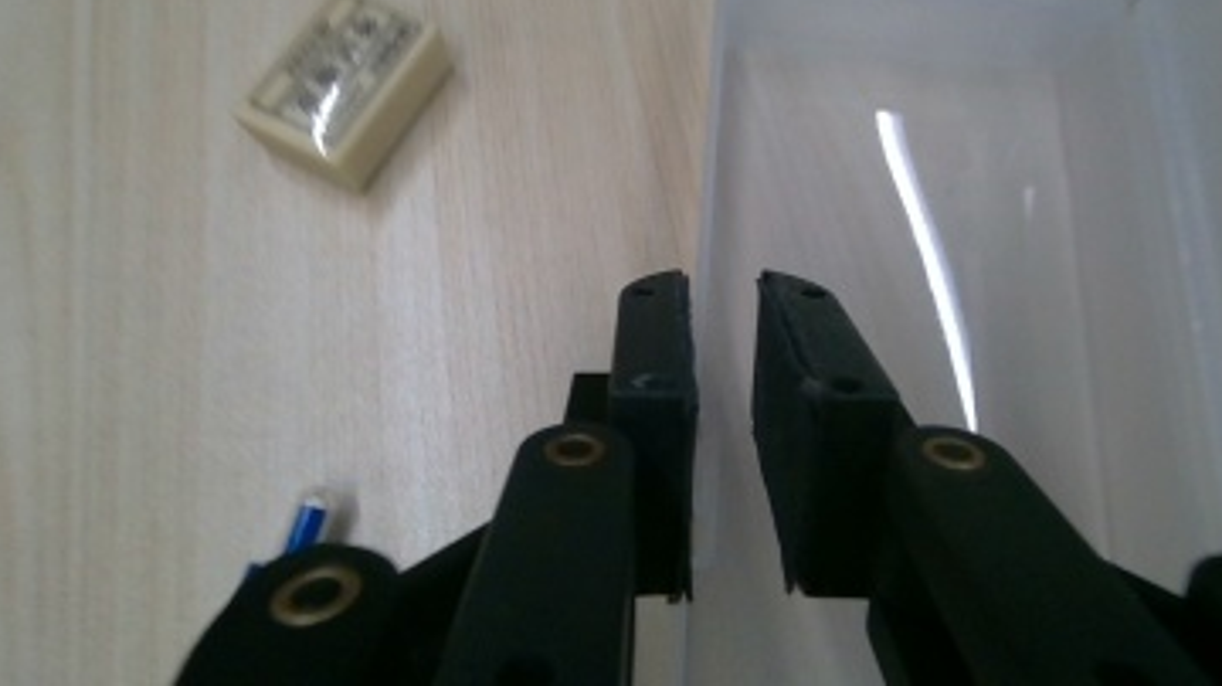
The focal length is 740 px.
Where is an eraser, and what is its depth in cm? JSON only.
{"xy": [330, 106], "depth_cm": 12.5}
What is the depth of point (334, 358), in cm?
12.3
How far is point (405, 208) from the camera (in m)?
0.133
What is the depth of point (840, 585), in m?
0.075
